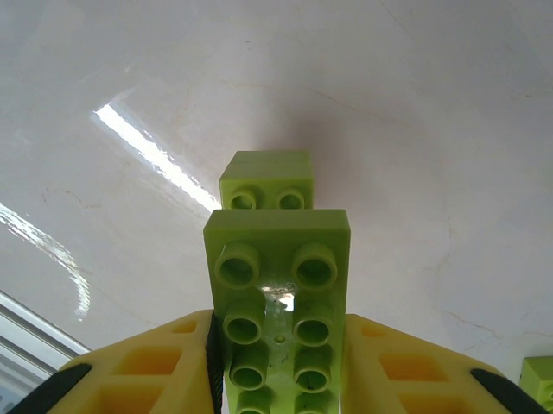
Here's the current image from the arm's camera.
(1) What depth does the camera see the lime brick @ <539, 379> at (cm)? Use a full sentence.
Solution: The distance between the lens and the lime brick @ <539, 379> is 22.3 cm.
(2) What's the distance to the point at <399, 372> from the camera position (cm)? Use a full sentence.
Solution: The z-distance from the camera to the point at <399, 372> is 7.1 cm.
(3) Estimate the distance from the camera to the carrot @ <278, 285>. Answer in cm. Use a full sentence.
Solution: Looking through the camera, the carrot @ <278, 285> is about 7.9 cm away.
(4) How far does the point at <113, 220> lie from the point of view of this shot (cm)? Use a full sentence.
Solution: In camera coordinates, the point at <113, 220> has a depth of 21.2 cm.
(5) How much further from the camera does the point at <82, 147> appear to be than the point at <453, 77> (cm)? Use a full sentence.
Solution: With the point at <453, 77> set to zero depth, the point at <82, 147> sits at 2.7 cm.
